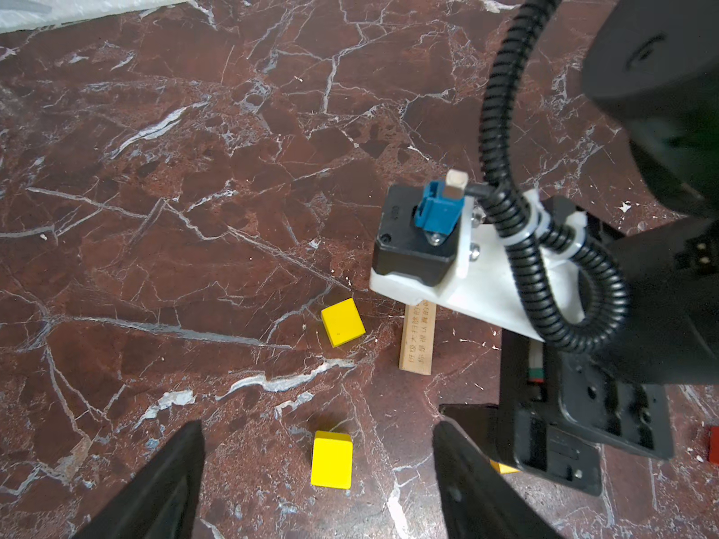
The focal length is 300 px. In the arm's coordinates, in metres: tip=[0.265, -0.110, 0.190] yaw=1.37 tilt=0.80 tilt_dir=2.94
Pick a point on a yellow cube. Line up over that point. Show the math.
Yellow cube: at (334, 446)
Spot straight below the gripper: (320, 404)
Error right in the image ~ 0.010 m
Error up in the image ~ -0.026 m
Image right, in the arm's axes = (cos(yaw), sin(yaw)) = (cos(1.37), sin(1.37)) = (0.199, 0.980)
Image up, in the arm's axes = (-sin(yaw), cos(yaw)) = (-0.980, 0.199)
Move = error right * image right + error up * image up = 0.010 * (0.199, 0.980) + (-0.026) * (-0.980, 0.199) = (0.027, 0.005) m
New position = tip + move = (0.265, -0.110) + (0.027, 0.005) = (0.292, -0.105) m
Length of the move = sqrt(0.027**2 + 0.005**2) = 0.027 m
Lined up to begin with (within 0.02 m)? 0.027 >= 0.02, so no
